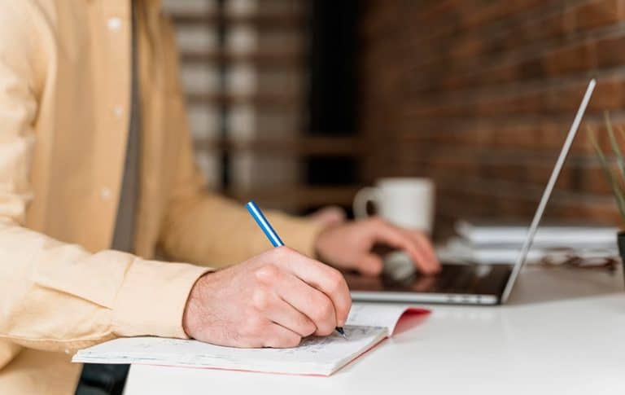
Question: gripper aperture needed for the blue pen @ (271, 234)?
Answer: 0.008 meters

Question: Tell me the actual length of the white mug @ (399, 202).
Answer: 0.110 meters

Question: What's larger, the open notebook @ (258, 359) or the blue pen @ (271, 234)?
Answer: the open notebook

